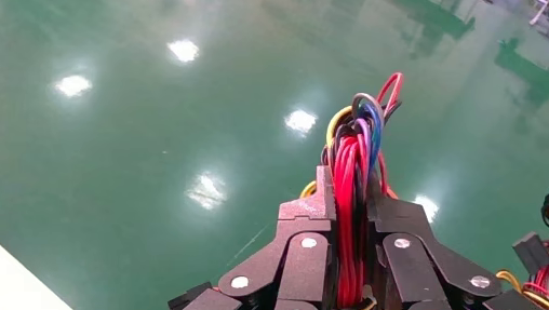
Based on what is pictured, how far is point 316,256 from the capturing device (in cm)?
10.7

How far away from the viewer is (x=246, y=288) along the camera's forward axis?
0.098 m

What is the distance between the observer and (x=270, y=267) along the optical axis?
0.106 metres

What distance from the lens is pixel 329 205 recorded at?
132 millimetres
